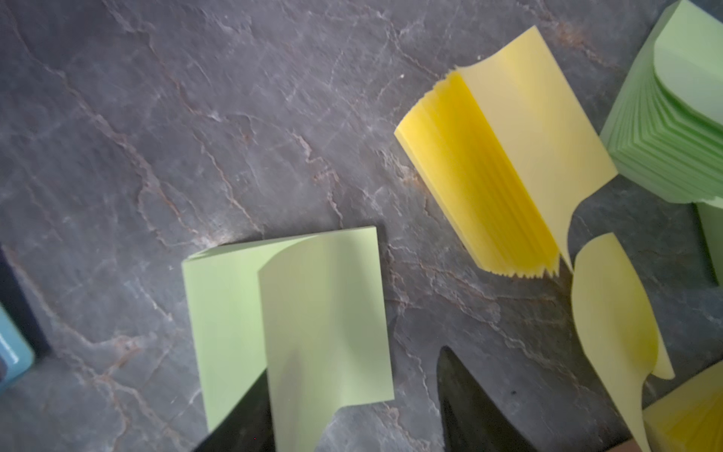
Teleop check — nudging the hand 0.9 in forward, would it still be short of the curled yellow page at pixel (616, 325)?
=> Yes
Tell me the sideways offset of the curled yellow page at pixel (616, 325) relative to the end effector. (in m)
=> 0.131 m to the right
